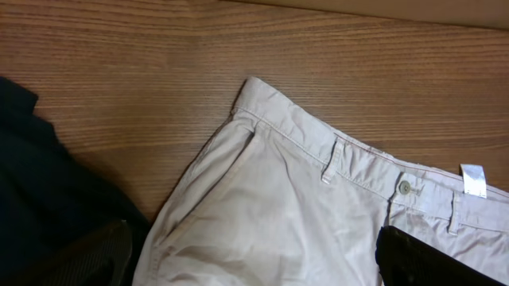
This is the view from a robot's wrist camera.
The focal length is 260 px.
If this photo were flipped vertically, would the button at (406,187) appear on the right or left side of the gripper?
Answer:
Right.
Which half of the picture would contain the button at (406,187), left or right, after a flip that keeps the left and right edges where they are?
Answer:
Right.
